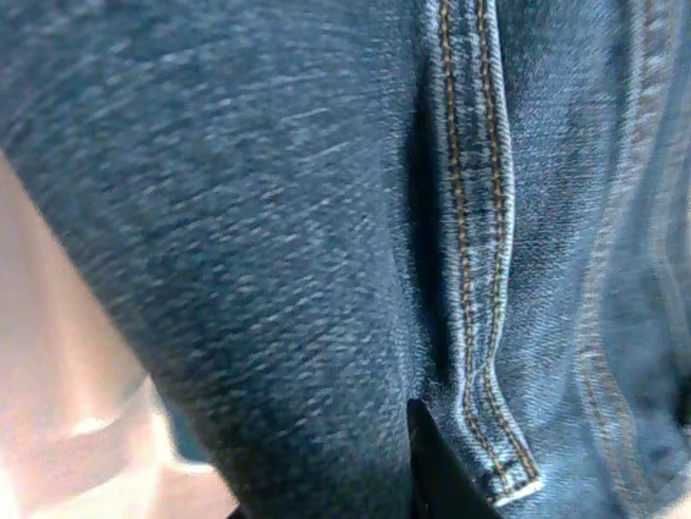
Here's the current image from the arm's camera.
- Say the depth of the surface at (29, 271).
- 18.6 centimeters.
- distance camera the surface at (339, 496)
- 7.1 centimeters.
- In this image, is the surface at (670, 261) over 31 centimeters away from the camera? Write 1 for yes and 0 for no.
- 0
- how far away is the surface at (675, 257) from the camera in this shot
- 20.8 centimeters.
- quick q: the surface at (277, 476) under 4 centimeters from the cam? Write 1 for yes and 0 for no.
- 0
